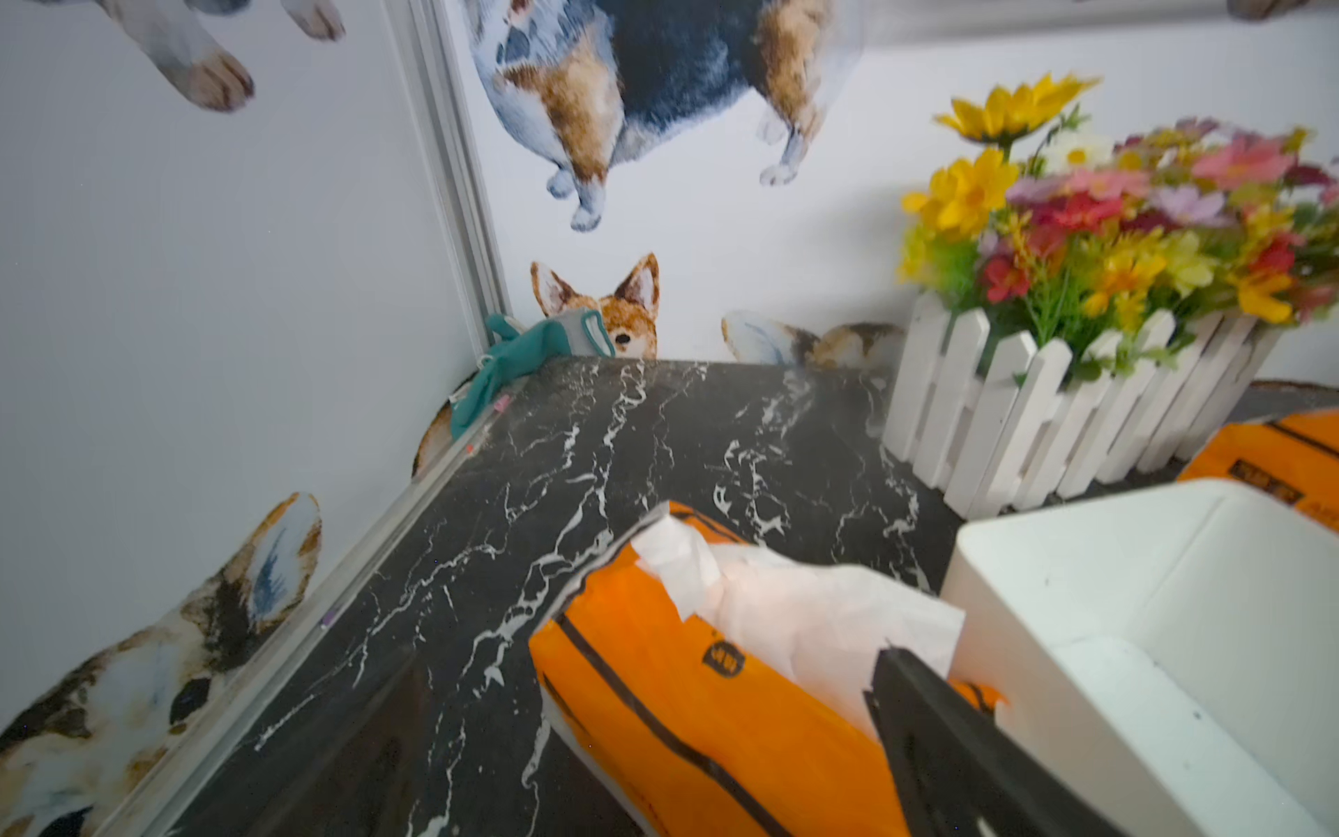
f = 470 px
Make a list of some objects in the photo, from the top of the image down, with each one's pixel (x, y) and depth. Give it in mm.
1. colorful artificial flower bouquet: [1056, 229]; 216 mm
2. teal cloth: [518, 354]; 493 mm
3. white picket fence planter: [1012, 436]; 259 mm

